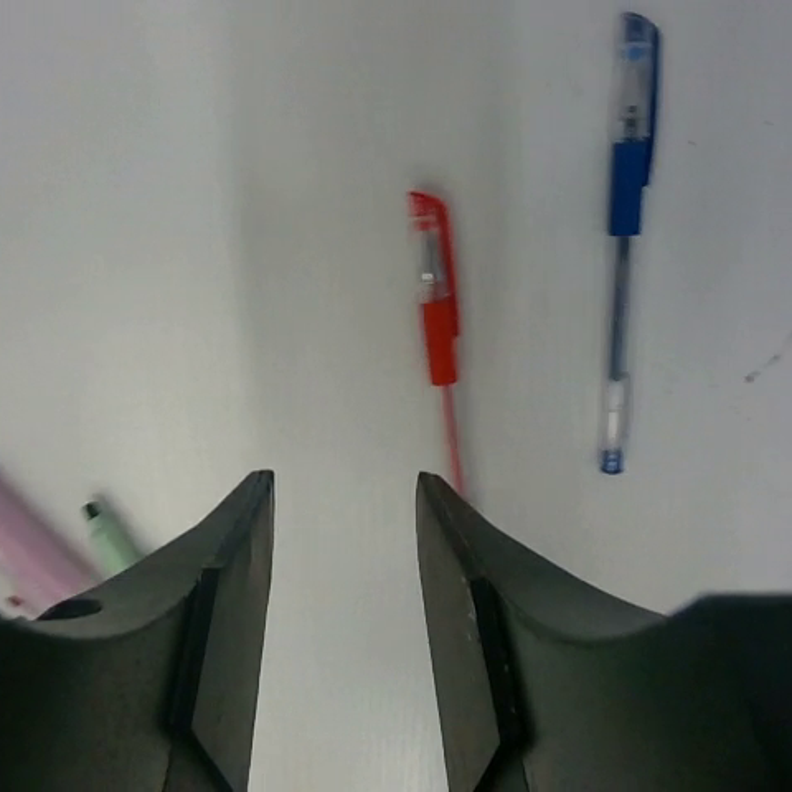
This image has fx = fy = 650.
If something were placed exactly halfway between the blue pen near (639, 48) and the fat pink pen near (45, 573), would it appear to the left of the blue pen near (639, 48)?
yes
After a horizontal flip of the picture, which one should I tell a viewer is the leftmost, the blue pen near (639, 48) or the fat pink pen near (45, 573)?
the blue pen
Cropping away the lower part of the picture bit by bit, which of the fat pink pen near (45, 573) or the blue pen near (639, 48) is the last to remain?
the blue pen
